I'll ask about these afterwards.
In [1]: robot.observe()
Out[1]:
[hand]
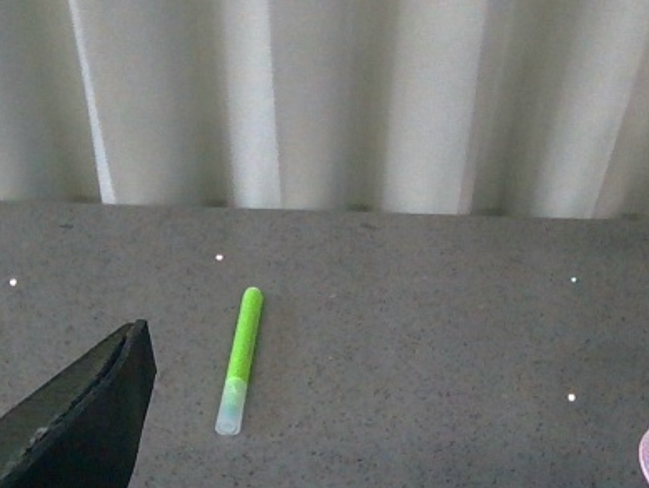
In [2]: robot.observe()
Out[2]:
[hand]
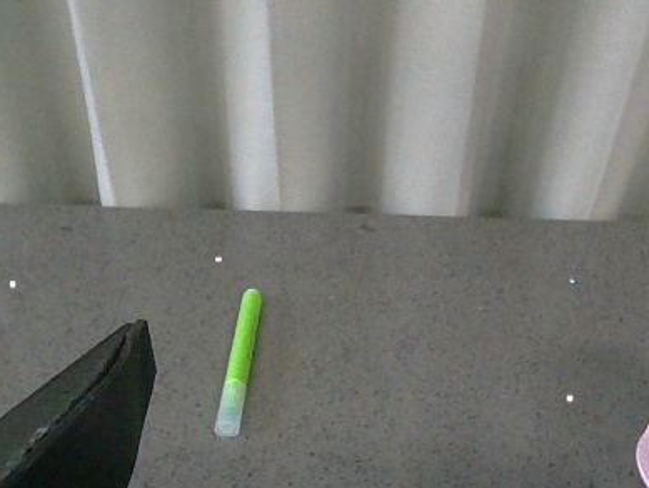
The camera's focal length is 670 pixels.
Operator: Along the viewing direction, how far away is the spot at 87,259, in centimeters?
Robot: 59.1
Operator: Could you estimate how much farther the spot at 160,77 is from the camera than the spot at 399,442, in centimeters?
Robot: 16.7
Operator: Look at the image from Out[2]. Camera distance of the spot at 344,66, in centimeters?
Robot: 58.8
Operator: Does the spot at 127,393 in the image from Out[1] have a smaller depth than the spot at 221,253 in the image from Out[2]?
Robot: Yes.
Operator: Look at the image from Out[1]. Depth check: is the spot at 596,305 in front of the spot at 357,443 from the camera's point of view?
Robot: No.
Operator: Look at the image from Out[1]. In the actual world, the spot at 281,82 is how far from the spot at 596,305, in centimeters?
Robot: 32.7
